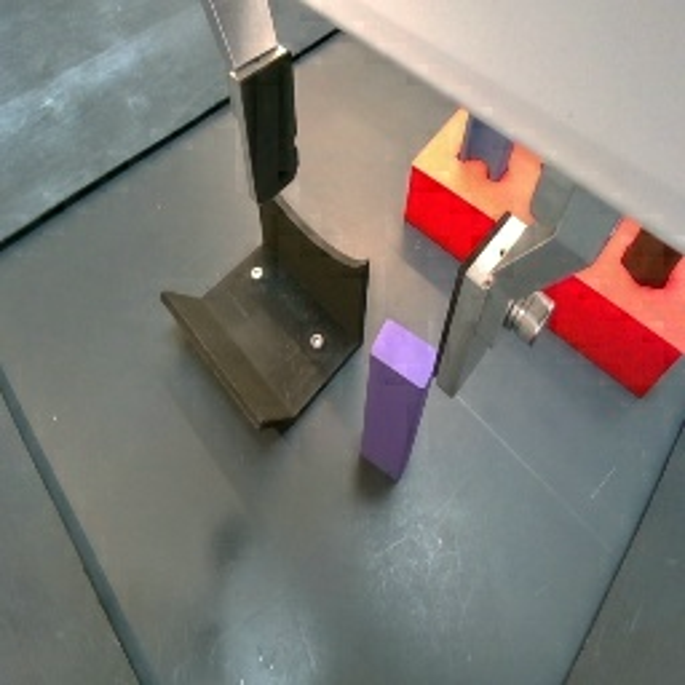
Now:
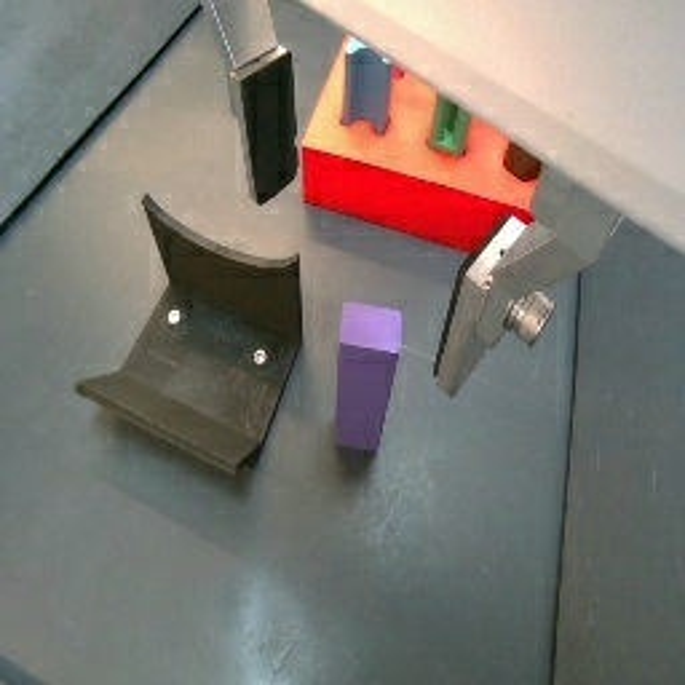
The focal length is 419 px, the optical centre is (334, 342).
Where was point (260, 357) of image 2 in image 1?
[317, 341]
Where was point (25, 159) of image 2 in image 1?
[185, 98]
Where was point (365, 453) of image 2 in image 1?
[386, 477]
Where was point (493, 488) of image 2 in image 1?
[505, 583]
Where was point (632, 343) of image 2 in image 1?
out of view
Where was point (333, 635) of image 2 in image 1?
[301, 623]
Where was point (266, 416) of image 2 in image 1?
[306, 396]
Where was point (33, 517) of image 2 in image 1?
[105, 384]
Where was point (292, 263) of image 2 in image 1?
[362, 266]
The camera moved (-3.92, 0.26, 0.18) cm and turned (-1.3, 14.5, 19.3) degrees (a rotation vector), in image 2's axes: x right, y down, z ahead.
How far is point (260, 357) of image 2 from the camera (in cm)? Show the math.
Same point in image 1: (317, 341)
Lens distortion: small
Without the rotation = (317, 341) rotated by (1.3, -14.5, -19.3) degrees = (208, 356)
Shift in x = 208 - 260 = -52 px
Pixels from centre = 208 - 334 = -126 px
Depth = (focal length * move right - pixels from centre * move ahead) / shift = (419 * (-3.92) - (-126) * 0.18) / (-52) = (-1642.48 - (-22.68)) / (-52) = -1619.8 / (-52) = 31.1 cm
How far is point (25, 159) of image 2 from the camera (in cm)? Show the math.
Same point in image 1: (185, 98)
Lens distortion: small, but non-square pixels can throw off triangulation
Depth ~ 39.2 cm
